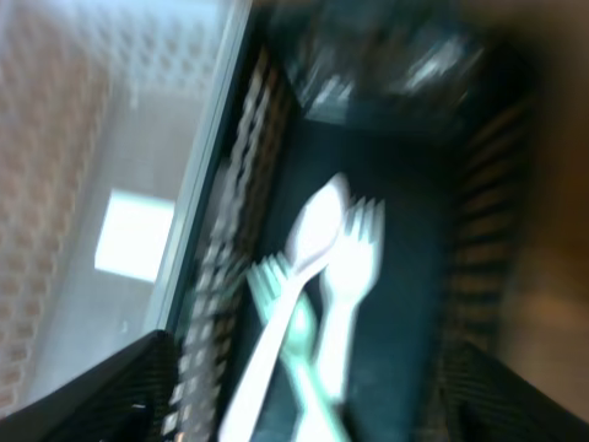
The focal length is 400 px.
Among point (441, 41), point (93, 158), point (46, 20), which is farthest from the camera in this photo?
point (93, 158)

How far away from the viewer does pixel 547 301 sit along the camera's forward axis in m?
0.218

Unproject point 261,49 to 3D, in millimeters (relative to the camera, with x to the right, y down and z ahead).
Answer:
(-15, -80, 187)

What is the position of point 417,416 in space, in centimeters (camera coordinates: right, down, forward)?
(6.6, 10.4, 20.8)

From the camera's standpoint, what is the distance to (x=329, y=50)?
0.191 m

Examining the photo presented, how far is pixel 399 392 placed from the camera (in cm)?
21.6

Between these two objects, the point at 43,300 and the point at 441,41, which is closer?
the point at 441,41

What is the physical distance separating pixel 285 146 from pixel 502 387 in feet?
0.647

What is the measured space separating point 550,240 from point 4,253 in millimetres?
300

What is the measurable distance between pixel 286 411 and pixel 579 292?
0.583ft

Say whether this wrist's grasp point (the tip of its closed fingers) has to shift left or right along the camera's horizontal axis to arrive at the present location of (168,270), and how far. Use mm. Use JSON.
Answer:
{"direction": "left", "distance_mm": 54}

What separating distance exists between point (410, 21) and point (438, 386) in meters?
0.181

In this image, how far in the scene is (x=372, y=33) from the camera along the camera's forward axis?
17.3 cm

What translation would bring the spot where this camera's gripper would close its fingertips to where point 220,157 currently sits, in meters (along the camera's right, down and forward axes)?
(-0.034, -0.062, 0.077)

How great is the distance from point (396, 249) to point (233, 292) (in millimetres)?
95

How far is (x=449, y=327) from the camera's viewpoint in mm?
222

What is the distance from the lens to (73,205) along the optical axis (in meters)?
0.253

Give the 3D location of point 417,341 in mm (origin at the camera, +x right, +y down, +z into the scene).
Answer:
(69, 68, 221)

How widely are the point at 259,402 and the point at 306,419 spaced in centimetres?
2.7

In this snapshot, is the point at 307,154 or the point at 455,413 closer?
the point at 455,413

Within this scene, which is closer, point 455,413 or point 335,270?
point 455,413

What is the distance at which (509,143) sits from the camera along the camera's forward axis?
0.198m

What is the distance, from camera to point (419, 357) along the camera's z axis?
0.719 ft

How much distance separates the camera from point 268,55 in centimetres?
19.4

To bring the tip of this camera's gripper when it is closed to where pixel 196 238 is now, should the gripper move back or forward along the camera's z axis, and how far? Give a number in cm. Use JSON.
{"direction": "forward", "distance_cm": 7.2}

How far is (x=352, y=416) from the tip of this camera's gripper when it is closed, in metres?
0.147

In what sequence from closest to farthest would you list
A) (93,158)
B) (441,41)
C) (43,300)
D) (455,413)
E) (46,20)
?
(455,413)
(441,41)
(46,20)
(43,300)
(93,158)
